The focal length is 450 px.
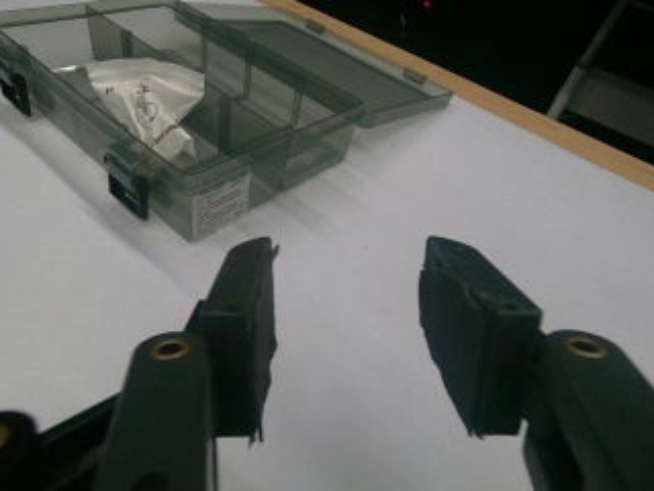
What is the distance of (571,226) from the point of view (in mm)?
291

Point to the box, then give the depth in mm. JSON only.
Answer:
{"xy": [287, 113], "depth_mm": 308}

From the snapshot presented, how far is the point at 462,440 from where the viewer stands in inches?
6.82

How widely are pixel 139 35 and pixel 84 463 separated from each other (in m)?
0.351

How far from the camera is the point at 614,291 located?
0.834 ft

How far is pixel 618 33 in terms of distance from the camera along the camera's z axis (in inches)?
53.47

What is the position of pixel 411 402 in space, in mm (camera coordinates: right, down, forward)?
(34, 63, 181)

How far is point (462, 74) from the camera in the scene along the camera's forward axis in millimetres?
1620

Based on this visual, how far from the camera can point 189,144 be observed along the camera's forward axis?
0.722 ft

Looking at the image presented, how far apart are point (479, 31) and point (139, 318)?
5.374 feet

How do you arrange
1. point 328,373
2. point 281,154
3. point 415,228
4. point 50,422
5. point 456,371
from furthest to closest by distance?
point 415,228 → point 281,154 → point 328,373 → point 50,422 → point 456,371

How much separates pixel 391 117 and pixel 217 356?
11.47 inches

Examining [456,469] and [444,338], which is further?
[456,469]

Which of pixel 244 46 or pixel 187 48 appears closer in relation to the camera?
pixel 244 46

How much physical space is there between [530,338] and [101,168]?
24.0 cm

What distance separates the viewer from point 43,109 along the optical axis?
0.257 metres

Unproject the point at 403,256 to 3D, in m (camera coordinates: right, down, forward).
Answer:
(0.041, 0.006, 0.240)

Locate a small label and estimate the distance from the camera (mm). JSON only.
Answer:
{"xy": [219, 205], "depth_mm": 214}

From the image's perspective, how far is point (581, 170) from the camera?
0.346m
